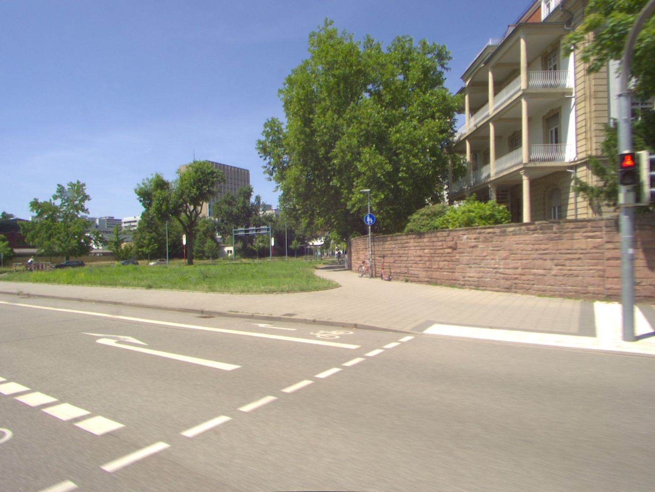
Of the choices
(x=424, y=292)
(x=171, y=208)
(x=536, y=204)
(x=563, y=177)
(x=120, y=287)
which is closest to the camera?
(x=424, y=292)

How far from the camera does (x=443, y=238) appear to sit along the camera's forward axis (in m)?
16.2

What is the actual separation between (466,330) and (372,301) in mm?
4320

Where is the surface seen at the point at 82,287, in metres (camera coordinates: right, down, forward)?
(-12.31, 1.99, 19.82)

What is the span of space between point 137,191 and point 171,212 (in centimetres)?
406

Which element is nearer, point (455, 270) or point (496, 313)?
point (496, 313)

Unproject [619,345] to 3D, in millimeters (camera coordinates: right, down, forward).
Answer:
(5019, 1635, 7008)

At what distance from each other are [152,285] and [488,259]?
46.5 ft

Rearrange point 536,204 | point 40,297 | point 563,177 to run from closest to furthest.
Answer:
point 40,297 → point 563,177 → point 536,204

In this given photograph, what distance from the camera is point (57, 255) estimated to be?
73.0 meters

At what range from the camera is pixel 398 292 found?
14.6 meters

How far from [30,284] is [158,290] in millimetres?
11479

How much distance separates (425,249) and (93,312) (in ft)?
41.5

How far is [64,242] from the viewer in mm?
62156

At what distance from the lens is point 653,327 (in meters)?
8.24

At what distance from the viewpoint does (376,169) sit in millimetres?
24759

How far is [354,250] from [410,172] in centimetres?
622

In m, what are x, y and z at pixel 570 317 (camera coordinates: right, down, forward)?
(5.60, 1.60, 9.41)

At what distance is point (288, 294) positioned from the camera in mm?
14609

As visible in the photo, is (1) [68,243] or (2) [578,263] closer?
(2) [578,263]

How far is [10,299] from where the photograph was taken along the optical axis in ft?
52.9

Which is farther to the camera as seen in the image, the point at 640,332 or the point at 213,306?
the point at 213,306

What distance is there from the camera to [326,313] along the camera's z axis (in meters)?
10.3
